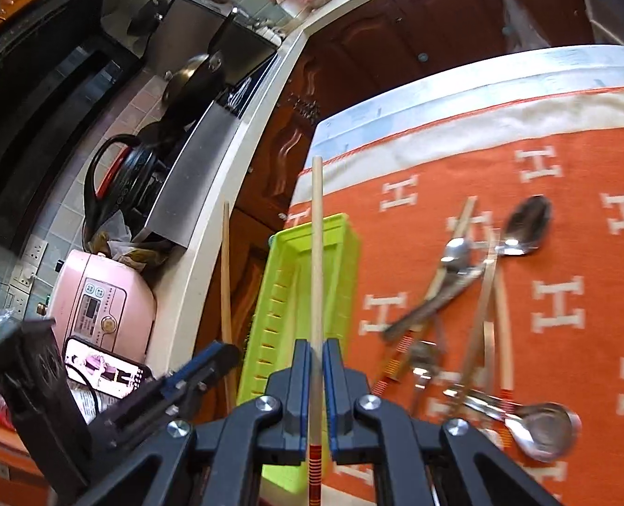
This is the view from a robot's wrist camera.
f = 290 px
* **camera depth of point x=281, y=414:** 7cm
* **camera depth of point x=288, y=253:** 39cm
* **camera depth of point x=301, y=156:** 70cm
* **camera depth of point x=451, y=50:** 76cm
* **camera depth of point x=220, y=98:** 81cm
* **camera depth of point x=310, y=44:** 85cm
